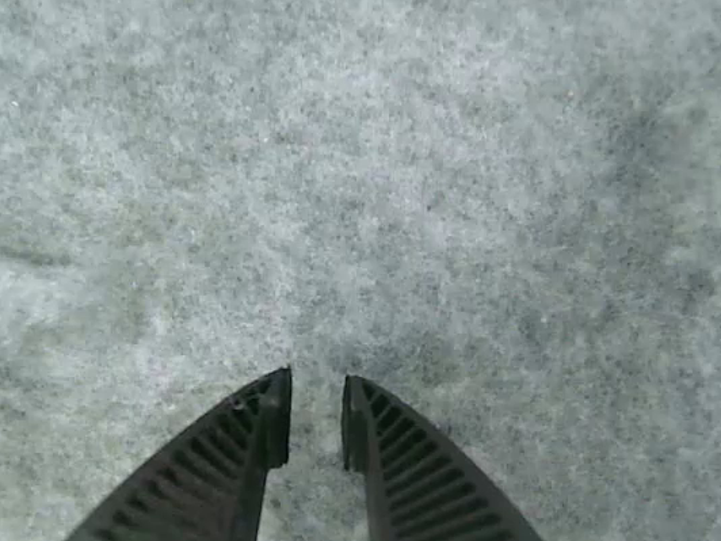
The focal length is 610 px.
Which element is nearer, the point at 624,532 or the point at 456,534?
the point at 456,534

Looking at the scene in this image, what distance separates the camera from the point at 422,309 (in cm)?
14.1

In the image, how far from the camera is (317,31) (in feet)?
0.49

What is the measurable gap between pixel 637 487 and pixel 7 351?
0.15 metres

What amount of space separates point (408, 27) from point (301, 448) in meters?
0.10

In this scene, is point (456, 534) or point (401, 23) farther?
point (401, 23)

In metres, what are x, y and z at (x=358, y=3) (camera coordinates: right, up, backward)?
(0.000, 0.065, -0.151)

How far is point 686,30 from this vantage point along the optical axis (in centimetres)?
15.1

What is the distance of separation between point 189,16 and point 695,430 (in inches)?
6.03

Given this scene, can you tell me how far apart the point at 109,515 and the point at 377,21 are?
4.81 inches

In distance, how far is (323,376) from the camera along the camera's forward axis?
0.14 metres

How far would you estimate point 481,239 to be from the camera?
14.4cm

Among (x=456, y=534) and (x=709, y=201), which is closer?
(x=456, y=534)

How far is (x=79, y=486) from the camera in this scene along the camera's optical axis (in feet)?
0.44

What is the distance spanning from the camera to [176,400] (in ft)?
0.45

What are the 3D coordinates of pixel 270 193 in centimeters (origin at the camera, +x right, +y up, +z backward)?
(-2.1, 1.8, -14.5)

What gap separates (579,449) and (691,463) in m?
0.03

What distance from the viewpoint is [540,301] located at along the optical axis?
0.14 m

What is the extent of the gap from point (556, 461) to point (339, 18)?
4.57 inches

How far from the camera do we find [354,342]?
140 mm

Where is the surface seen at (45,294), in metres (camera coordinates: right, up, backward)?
(-0.073, -0.006, -0.141)
